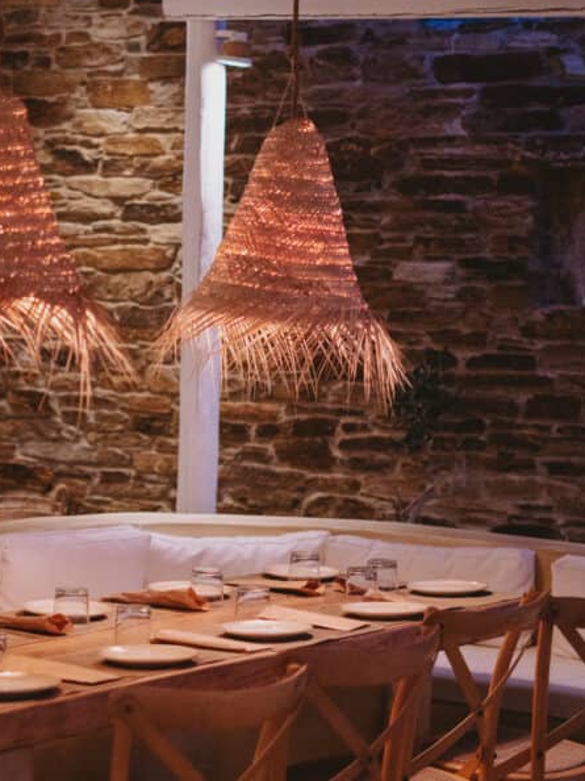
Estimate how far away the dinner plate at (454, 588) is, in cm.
546.1
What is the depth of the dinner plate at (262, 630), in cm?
463.3
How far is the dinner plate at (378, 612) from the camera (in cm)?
495.7
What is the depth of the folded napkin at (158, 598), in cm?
513.7
